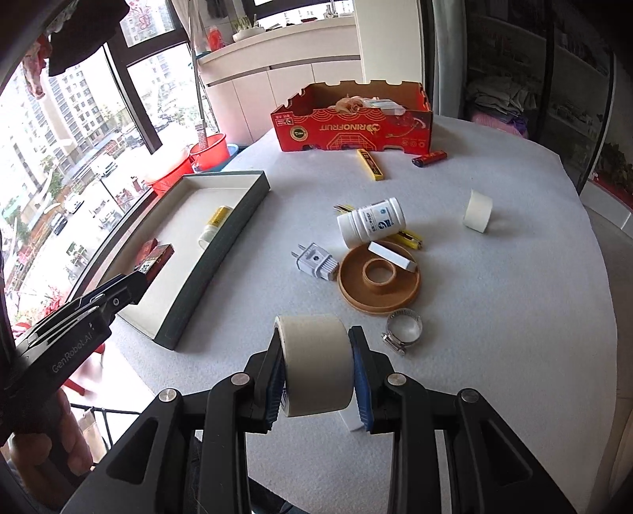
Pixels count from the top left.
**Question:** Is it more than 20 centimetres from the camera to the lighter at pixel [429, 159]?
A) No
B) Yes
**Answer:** B

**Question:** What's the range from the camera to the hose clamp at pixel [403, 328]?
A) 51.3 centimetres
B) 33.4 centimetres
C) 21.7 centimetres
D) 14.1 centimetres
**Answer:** C

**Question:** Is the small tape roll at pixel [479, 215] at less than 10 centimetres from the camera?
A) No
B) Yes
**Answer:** A

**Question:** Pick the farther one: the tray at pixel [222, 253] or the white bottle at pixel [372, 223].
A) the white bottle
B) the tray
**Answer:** B

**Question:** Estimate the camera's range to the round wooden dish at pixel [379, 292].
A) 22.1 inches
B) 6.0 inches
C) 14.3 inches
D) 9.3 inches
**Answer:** D

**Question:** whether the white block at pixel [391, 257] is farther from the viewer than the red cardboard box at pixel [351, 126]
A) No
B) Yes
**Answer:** A

